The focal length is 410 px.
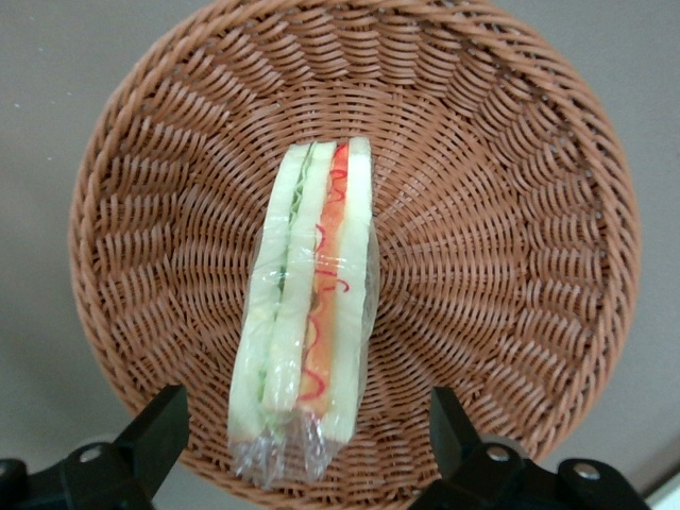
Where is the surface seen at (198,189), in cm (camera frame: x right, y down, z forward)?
(-8.7, -4.3, 24.7)

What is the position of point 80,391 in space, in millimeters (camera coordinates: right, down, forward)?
(-193, 96, 300)

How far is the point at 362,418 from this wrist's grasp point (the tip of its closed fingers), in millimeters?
123

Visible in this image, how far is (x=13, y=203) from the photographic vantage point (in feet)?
0.90

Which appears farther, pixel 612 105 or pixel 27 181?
pixel 27 181

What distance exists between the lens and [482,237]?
239 mm

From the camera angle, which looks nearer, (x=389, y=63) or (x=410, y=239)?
(x=389, y=63)

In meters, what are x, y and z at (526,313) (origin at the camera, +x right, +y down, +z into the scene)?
(0.111, 0.032, 0.247)

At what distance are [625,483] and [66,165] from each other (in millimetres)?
318

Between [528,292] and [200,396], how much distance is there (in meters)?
0.21

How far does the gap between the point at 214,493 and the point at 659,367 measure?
324 millimetres

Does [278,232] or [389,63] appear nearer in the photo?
[278,232]

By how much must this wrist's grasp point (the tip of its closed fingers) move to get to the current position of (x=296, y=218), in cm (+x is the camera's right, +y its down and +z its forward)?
(-0.9, -7.2, 2.5)

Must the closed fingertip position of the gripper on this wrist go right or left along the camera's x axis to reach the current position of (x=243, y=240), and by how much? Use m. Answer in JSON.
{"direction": "left", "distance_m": 0.048}

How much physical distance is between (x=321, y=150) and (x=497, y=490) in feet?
0.55

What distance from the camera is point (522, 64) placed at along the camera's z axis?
0.590ft

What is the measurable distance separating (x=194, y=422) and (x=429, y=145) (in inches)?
8.56

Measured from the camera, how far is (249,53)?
207mm

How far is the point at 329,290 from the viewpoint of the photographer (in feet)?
0.55

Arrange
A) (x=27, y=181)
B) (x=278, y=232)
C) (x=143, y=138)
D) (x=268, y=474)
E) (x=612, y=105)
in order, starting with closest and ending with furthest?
(x=268, y=474)
(x=278, y=232)
(x=143, y=138)
(x=612, y=105)
(x=27, y=181)

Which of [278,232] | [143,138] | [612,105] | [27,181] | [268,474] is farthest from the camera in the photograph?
[27,181]

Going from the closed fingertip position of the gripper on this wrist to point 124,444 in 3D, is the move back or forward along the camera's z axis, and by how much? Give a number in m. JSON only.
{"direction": "back", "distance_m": 0.051}

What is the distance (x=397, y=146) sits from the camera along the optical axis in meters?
0.23

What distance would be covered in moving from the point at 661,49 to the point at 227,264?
0.27 metres

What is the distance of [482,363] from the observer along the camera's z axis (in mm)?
257

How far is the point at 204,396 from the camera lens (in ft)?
0.86

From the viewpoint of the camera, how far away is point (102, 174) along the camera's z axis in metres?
0.21
